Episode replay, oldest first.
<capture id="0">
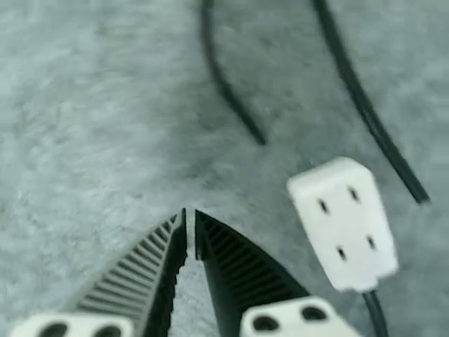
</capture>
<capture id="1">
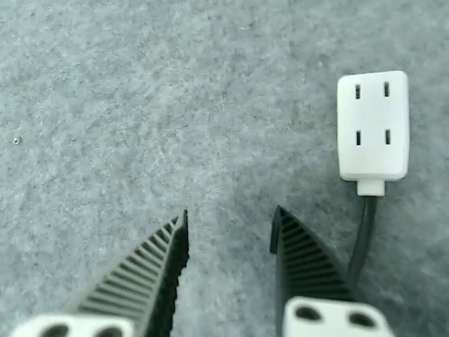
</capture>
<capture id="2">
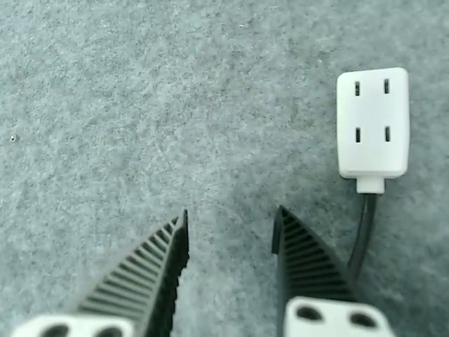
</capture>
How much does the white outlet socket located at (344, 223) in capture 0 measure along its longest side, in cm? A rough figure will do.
5 centimetres.
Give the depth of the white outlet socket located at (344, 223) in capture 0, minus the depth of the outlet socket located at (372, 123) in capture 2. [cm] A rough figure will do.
-2 centimetres.
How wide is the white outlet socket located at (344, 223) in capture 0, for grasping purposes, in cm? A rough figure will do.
3 centimetres.
